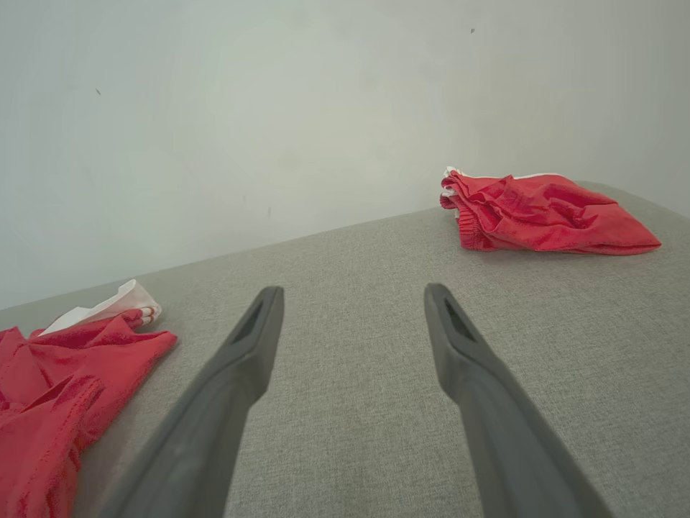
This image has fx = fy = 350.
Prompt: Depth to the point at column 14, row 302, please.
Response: It's about 0.710 meters away.

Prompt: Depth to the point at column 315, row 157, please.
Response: Looks like 0.603 meters.

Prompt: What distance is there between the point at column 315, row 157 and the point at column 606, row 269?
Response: 0.457 meters or so.

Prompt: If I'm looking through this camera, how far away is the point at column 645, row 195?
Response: It's 0.625 meters away.

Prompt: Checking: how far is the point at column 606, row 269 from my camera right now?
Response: The point at column 606, row 269 sits about 0.274 meters away.

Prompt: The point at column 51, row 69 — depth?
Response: 0.551 meters from the camera.

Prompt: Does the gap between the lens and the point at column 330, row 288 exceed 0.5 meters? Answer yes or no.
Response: no

